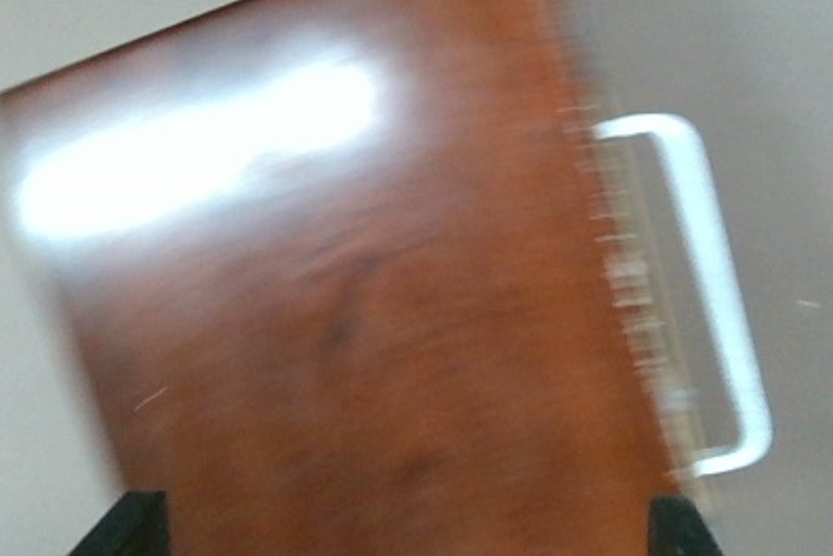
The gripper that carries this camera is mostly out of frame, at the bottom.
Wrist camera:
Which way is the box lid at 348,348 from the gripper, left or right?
left

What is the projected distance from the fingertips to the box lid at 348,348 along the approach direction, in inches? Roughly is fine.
about 7 inches

